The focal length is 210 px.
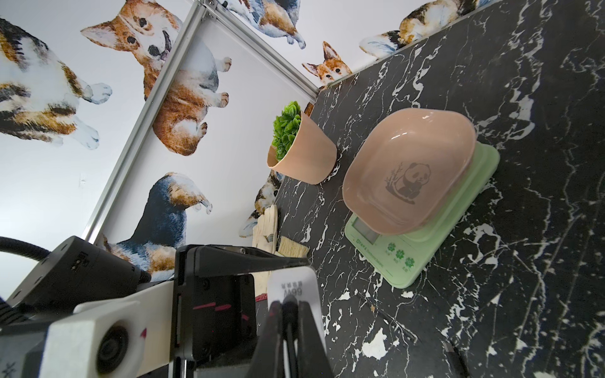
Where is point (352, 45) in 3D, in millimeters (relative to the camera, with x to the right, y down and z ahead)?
(147, -341, 528)

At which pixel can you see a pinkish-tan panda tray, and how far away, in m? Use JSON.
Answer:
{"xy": [409, 169], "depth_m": 0.279}

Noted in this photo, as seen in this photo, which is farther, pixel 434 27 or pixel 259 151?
pixel 259 151

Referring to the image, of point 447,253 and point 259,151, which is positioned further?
point 259,151

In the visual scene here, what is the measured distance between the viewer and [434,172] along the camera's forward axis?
250 mm

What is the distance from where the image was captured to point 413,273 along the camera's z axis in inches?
9.59

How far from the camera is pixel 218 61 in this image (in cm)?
64.1

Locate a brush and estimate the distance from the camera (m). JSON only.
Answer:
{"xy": [292, 250], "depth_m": 0.479}

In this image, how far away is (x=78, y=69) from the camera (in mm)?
513

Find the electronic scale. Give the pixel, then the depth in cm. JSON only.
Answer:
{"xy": [423, 259], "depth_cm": 24.0}

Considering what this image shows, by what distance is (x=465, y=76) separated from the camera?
305 millimetres

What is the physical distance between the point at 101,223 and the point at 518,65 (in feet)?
2.763

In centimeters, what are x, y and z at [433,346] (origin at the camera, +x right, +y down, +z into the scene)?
(14.6, 15.1, 22.1)

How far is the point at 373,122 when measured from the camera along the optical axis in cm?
43.4

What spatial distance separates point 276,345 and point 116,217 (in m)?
0.689

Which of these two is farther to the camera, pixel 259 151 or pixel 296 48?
pixel 259 151

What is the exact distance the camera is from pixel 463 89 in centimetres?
30.0

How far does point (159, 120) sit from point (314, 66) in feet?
1.582

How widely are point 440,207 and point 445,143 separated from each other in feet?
0.257

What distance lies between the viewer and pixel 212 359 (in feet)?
0.471
